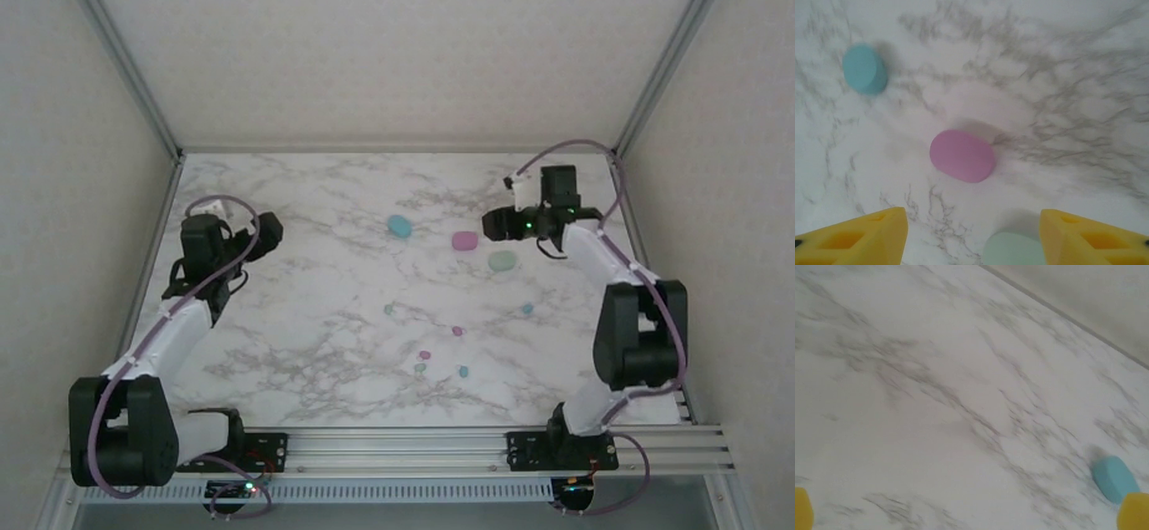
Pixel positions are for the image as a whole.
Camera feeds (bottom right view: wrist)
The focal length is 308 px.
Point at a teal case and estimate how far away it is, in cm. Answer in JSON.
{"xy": [1115, 478], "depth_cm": 34.7}
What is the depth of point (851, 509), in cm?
22.2
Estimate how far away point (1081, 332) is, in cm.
48.5
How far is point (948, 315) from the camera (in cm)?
35.1
